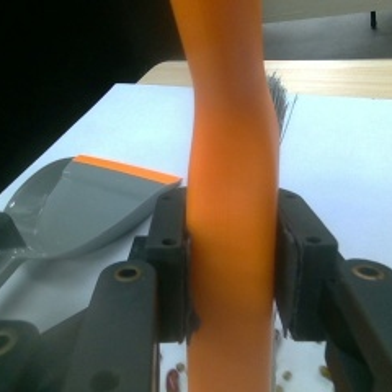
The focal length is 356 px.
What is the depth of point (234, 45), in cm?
7.5
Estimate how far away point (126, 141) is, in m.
0.45
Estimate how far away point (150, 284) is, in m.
0.07
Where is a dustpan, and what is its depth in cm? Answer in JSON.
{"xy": [75, 209], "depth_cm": 39.2}
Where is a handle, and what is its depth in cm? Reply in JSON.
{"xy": [232, 147], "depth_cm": 7.9}
